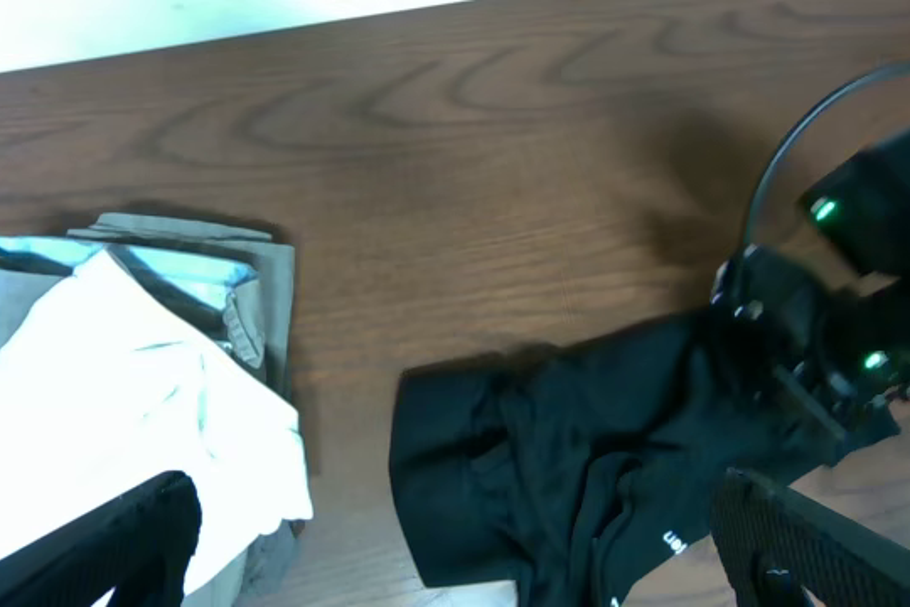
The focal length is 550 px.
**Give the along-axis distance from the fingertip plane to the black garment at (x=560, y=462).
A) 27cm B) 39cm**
A

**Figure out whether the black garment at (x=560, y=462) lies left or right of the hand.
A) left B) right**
B

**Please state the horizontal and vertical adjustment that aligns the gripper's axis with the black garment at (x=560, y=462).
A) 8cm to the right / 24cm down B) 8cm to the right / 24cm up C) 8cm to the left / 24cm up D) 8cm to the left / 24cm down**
A

